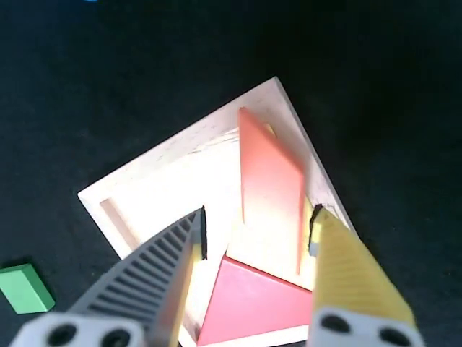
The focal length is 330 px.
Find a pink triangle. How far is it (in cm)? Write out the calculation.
Position in the image: (253, 303)
Edges: (210, 300), (297, 326)
Apparent span = √((297 - 210)² + (326 - 300)²) = 91 px
Physical span ≈ 4.8 cm
Depth = focal length · physical span / apparent span = 330 · 4.8 / 91 = 17.4 cm
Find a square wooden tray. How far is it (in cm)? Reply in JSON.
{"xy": [174, 147], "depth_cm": 15.7}
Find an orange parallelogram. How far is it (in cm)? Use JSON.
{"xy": [271, 181], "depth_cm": 13.6}
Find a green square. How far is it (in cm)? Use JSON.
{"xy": [25, 287], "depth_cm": 23.4}
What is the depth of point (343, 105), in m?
0.13
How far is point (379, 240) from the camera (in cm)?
14.7
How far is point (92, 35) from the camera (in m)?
0.15
